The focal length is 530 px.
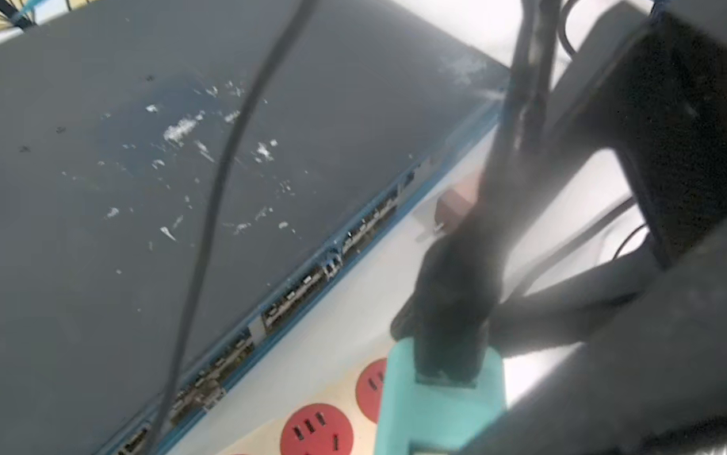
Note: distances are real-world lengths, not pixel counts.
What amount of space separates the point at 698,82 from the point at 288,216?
277mm

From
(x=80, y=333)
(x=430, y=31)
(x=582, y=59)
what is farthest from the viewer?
(x=430, y=31)

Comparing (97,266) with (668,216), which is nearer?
(668,216)

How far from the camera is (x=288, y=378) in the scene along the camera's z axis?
0.324m

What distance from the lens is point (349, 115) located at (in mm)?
398

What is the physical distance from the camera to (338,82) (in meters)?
0.420

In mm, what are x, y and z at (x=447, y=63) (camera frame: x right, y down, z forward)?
(71, -121, 437)

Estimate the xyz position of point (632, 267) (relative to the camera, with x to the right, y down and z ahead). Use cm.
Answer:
(6.4, 0.9, 11.9)

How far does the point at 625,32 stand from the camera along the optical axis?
3.63 inches

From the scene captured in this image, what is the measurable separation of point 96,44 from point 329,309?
258 mm

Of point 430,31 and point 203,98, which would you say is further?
point 430,31

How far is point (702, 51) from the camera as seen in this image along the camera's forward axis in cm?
7.9

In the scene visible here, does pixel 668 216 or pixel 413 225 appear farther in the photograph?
pixel 413 225

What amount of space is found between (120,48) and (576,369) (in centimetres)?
44.5

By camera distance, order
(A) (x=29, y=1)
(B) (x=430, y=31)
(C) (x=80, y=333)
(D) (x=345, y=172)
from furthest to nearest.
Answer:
(A) (x=29, y=1)
(B) (x=430, y=31)
(D) (x=345, y=172)
(C) (x=80, y=333)

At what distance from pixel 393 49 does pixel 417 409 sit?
0.385 meters

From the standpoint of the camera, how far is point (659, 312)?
2.15 inches

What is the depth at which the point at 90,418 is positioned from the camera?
268 mm

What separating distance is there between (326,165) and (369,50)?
4.81 inches

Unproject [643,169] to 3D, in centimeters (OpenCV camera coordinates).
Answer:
(5.4, -1.0, 9.8)

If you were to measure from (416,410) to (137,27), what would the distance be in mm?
430

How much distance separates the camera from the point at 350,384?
11.50 inches

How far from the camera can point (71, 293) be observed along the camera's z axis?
0.309m
